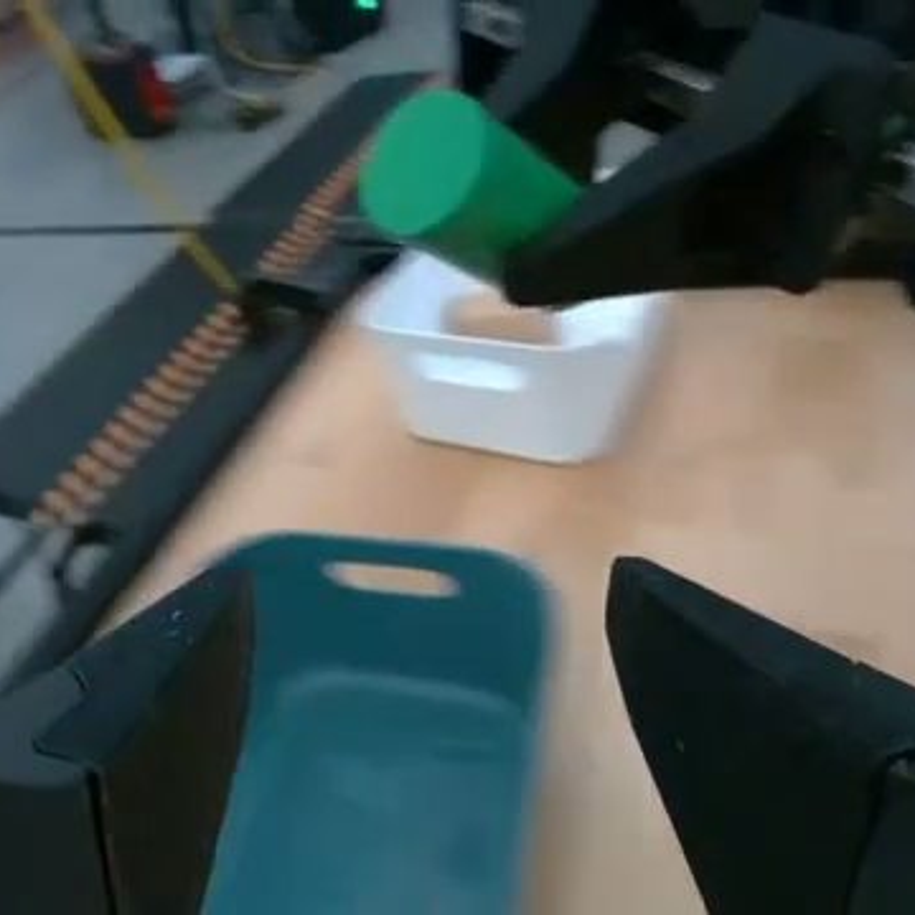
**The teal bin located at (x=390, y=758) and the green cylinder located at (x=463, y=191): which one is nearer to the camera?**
the green cylinder

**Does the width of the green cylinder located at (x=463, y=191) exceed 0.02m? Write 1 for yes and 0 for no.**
1

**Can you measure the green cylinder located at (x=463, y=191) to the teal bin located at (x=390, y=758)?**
0.247m

